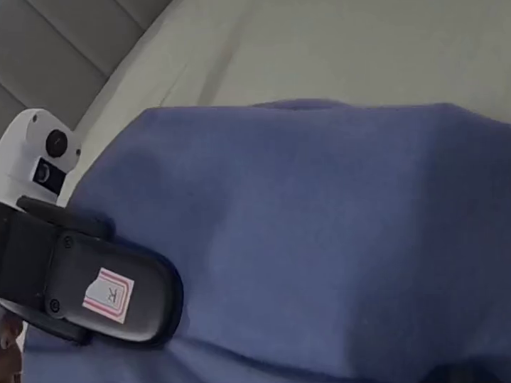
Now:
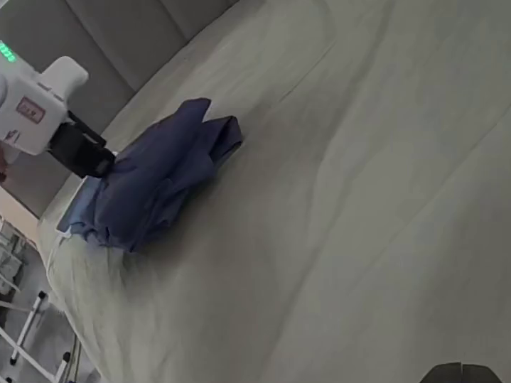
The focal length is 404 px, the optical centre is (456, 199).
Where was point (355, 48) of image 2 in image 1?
[212, 46]
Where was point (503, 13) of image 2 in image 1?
out of view
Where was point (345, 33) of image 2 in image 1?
[209, 34]
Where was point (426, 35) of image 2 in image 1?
[269, 13]
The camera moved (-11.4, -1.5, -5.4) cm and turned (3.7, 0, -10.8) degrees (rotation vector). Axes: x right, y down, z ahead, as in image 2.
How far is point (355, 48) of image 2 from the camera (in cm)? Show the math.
In image 1: (212, 46)
Lens distortion: too large to triangulate
Estimated depth ≈ 42.9 cm
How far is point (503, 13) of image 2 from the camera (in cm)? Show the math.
In image 1: out of view, so can't triangulate
Estimated depth ≈ 39.4 cm
